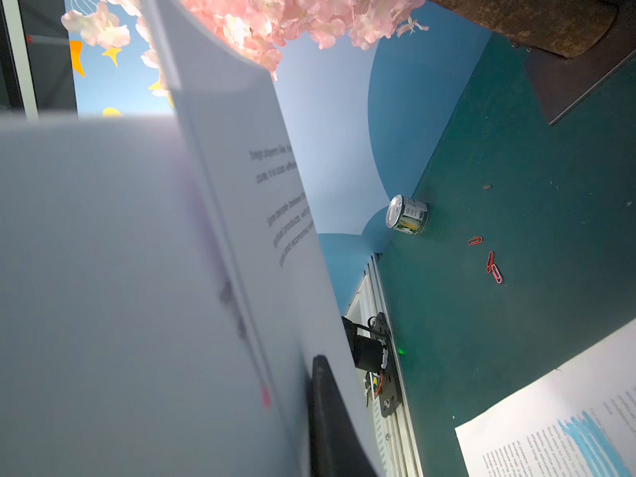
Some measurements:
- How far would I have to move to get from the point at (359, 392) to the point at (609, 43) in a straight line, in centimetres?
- around 43.1 cm
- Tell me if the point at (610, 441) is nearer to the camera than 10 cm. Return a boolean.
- false
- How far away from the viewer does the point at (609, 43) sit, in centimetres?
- around 30.3 cm
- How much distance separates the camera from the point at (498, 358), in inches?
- around 13.7 in
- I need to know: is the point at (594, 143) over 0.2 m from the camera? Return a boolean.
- true
